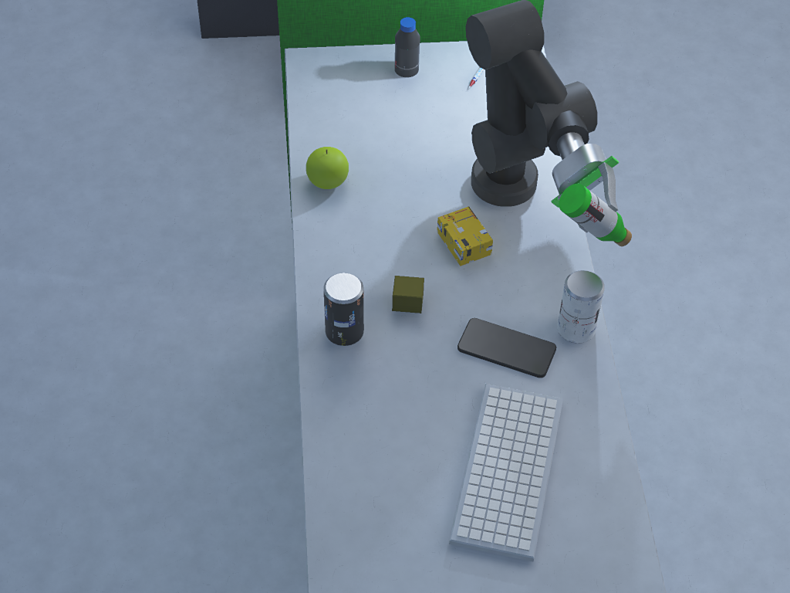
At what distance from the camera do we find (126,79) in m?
4.09

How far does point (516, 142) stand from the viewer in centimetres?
242.4

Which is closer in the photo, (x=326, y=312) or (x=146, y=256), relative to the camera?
(x=326, y=312)

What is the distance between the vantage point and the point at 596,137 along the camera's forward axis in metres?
3.96

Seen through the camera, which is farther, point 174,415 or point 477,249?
point 174,415

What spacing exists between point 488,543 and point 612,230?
552 mm

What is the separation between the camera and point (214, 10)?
13.553 feet

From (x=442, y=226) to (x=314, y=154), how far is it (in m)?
0.28

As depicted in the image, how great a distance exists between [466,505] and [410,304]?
1.306ft

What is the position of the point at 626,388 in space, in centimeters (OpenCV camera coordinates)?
(57.7, 23.0, 339.8)

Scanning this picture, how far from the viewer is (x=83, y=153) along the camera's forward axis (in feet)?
12.77

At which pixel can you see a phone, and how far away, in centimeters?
[507, 347], 230.2 centimeters

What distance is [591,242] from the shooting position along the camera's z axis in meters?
3.71

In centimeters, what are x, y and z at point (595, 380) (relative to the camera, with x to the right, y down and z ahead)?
(33.4, 14.0, 227.2)

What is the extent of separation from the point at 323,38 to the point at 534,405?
1040 millimetres

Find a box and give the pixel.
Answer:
(464, 235)

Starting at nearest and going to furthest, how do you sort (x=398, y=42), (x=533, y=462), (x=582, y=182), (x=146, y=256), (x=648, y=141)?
1. (x=533, y=462)
2. (x=582, y=182)
3. (x=398, y=42)
4. (x=146, y=256)
5. (x=648, y=141)

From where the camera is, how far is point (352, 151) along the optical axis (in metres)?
2.60

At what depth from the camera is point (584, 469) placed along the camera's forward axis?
7.093ft
